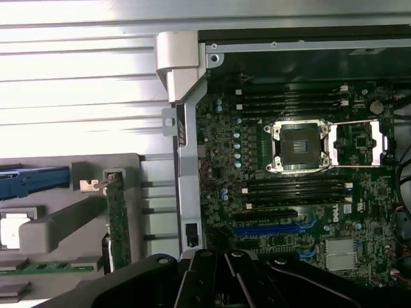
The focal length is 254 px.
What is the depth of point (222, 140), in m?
0.358
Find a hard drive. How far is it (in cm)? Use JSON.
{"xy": [31, 180], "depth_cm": 25.5}
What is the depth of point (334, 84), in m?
0.356
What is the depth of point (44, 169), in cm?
28.8
